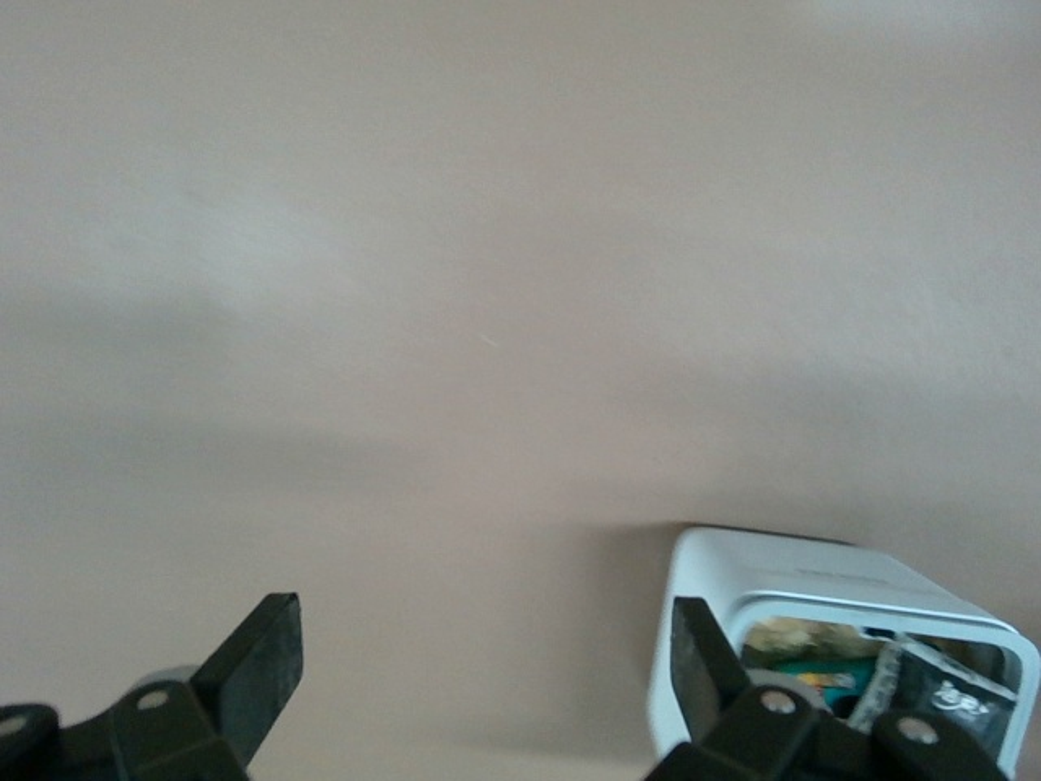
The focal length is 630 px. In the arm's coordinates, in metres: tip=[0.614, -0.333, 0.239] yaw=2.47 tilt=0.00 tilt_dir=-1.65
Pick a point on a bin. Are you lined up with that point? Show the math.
Bin: pixel (753, 576)
Spot straight below the gripper: (510, 463)
Offset right in the picture ≈ 0.121 m
Offset up in the picture ≈ -0.041 m
Picture right, in the arm's axes = (cos(yaw), sin(yaw)) = (cos(2.47), sin(2.47)) = (-0.783, 0.622)
Picture up, in the arm's axes = (-sin(yaw), cos(yaw)) = (-0.622, -0.783)
Move = offset right * picture right + offset up * picture up = 0.121 * (-0.783, 0.622) + (-0.041) * (-0.622, -0.783) = (-0.069, 0.107) m
Target = tip + move = (0.614, -0.333) + (-0.069, 0.107) = (0.545, -0.226) m
Distance to move = sqrt((-0.069)^2 + 0.107^2) = 0.127 m
Lined up (within 0.02 m)? 0.127 >= 0.02, so no
